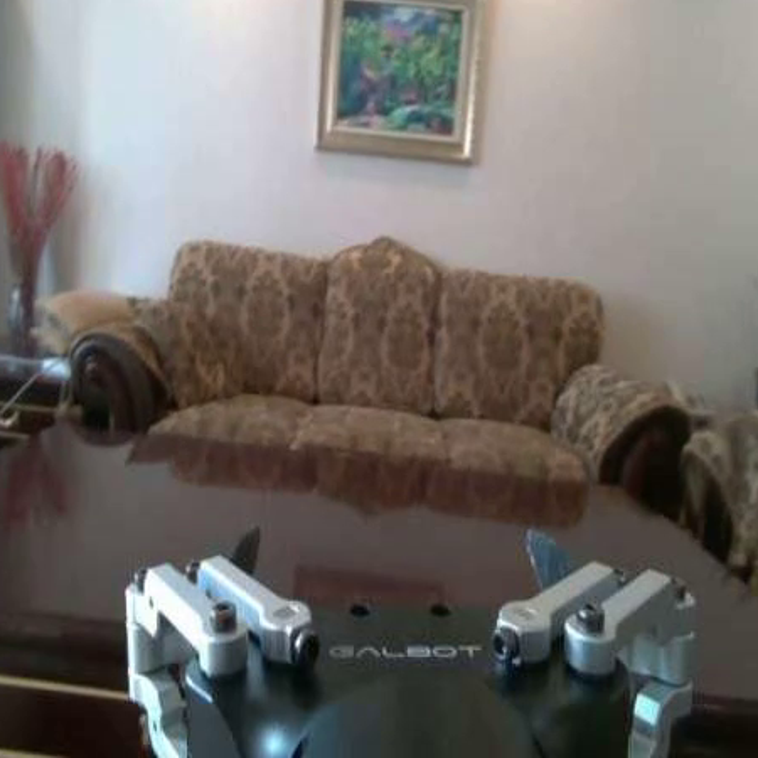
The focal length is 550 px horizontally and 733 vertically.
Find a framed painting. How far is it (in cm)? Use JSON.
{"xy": [400, 63], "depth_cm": 269.3}
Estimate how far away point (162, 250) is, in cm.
286.0
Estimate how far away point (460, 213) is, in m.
2.745
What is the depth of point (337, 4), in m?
2.684
